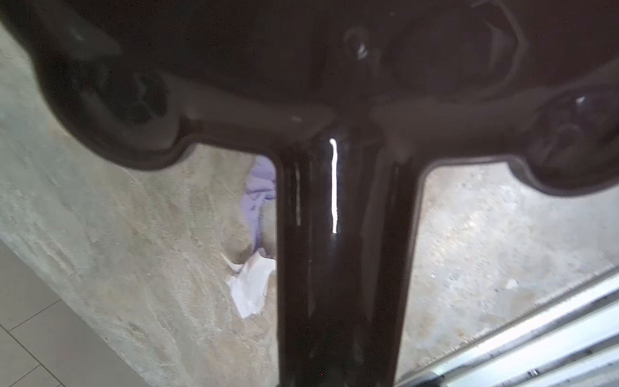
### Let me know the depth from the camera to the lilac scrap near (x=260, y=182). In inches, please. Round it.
I'd estimate 10 in.

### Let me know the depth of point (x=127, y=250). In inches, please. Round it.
14 in.

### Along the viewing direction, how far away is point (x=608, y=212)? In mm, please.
Estimated at 188 mm.

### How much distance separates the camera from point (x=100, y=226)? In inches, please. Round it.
The camera is 14 in from point (x=100, y=226).

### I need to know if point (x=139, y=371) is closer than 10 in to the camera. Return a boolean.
false

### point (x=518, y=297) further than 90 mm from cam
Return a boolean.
true

